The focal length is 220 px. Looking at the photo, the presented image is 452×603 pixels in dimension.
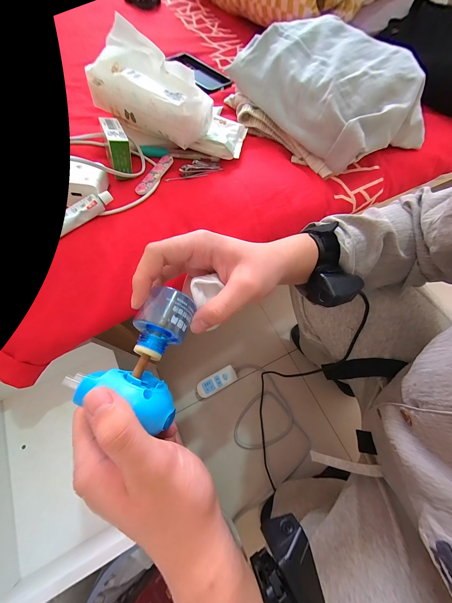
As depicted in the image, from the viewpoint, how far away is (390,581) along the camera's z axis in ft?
0.78

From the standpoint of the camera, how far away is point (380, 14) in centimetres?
55.2

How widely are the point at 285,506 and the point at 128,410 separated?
53.4 cm

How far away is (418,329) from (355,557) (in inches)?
12.34

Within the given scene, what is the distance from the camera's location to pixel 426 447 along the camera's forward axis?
20.7 centimetres

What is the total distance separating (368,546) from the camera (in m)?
0.27

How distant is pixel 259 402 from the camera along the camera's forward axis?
67.4 centimetres

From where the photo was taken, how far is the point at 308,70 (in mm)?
359

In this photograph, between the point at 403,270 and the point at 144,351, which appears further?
the point at 403,270

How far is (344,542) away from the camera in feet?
0.90

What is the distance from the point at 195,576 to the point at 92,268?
290mm

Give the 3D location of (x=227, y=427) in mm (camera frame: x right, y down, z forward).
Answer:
(8, 584, 998)

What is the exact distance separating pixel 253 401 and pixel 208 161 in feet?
2.11

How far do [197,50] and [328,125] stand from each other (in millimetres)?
457

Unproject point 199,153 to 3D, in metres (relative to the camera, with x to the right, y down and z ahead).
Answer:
(-0.044, -0.250, 0.366)

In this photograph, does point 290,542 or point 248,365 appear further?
point 248,365

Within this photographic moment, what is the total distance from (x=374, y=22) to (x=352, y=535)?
43.04 inches

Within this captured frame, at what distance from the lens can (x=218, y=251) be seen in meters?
0.19

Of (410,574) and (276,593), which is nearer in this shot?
(276,593)

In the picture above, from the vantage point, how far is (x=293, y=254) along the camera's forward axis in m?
0.22

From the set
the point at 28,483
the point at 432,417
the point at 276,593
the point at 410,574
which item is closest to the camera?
the point at 276,593

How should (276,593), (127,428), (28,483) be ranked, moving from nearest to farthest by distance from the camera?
1. (127,428)
2. (276,593)
3. (28,483)

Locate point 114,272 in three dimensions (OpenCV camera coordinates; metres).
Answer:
(-0.141, -0.037, 0.274)
